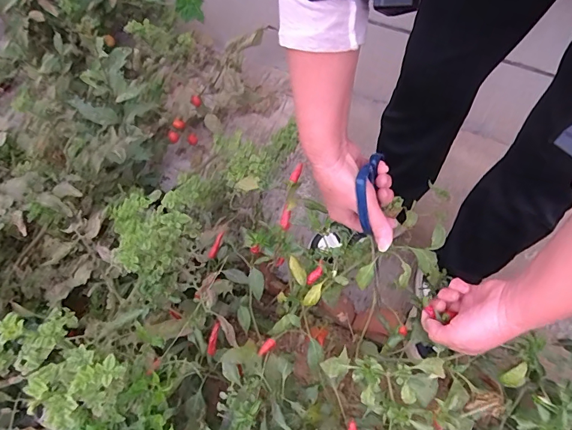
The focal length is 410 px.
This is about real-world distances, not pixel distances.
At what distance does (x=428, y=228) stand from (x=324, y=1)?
76.1 cm

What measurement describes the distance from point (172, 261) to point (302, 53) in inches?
9.80

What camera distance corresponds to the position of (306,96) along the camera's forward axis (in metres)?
0.359

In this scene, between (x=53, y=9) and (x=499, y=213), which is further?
(x=53, y=9)

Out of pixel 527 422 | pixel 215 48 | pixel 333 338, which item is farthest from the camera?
pixel 215 48

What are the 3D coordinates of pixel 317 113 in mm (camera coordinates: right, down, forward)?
(28, -89, 360)

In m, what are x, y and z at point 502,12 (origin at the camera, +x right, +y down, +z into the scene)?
(0.263, -0.246, 0.495)

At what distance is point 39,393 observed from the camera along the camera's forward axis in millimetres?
263

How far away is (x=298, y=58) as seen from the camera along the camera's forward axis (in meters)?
0.350

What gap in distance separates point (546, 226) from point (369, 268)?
0.297 metres

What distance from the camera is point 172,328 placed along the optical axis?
1.581ft

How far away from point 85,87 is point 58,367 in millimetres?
725

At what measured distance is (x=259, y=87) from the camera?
1.151 metres

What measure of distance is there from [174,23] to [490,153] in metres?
0.869

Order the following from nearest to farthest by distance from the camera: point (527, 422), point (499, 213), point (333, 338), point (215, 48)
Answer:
point (527, 422) < point (499, 213) < point (333, 338) < point (215, 48)

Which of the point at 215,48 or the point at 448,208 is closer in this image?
the point at 448,208

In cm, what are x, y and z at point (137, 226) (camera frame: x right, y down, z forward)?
(-19.4, 1.4, 53.1)

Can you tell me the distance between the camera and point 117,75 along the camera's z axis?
2.016 ft

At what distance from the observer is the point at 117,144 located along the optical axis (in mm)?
654

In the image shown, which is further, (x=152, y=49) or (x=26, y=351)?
(x=152, y=49)

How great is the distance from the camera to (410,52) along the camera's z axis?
55.2cm

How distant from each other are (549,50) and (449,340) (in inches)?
29.71

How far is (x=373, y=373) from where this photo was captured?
13.13 inches
